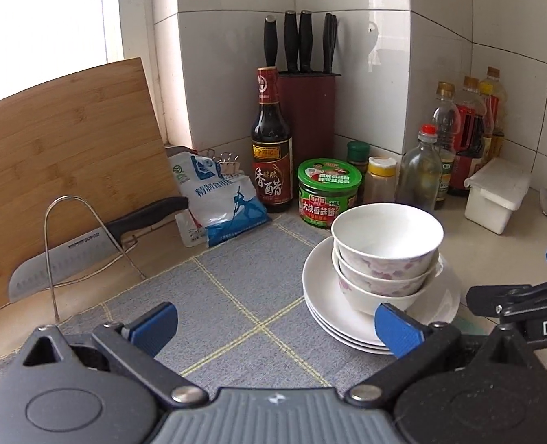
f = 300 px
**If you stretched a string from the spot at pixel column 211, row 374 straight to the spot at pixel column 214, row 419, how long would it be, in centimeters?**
approximately 26.0 cm

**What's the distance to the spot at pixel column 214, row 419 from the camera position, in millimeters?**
approximately 47 mm

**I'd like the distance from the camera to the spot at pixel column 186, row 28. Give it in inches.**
approximately 15.8 in

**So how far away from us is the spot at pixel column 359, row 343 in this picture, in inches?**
approximately 10.5 in

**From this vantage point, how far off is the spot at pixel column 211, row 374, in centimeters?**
approximately 27.4 cm

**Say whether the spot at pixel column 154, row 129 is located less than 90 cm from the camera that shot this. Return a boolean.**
true

